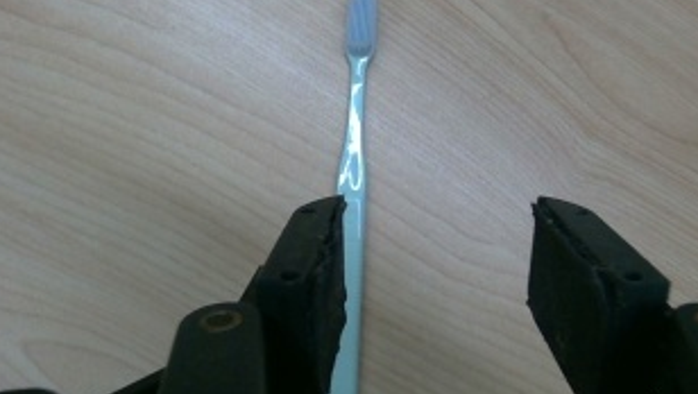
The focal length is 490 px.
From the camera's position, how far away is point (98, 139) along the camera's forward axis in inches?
8.04

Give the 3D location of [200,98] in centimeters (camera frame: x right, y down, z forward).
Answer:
(-5.9, -4.0, 20.5)

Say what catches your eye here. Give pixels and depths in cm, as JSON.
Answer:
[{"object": "toothbrush", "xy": [356, 125], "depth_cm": 20.4}]

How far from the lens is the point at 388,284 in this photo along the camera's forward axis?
0.20m

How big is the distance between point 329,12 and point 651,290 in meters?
0.17

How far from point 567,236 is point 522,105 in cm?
13.7

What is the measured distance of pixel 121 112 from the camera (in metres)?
0.20

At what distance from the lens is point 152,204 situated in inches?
8.02

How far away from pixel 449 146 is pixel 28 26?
17.3 cm

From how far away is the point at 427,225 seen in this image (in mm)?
204

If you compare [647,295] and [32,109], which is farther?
[32,109]

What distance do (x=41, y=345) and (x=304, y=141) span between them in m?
0.13

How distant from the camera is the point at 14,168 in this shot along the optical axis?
20.3 centimetres

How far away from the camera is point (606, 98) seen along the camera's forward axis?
0.21 meters

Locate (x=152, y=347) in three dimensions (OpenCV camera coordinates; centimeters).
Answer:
(-7.7, 6.0, 20.2)

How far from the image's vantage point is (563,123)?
206 millimetres

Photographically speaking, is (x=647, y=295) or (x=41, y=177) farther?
(x=41, y=177)
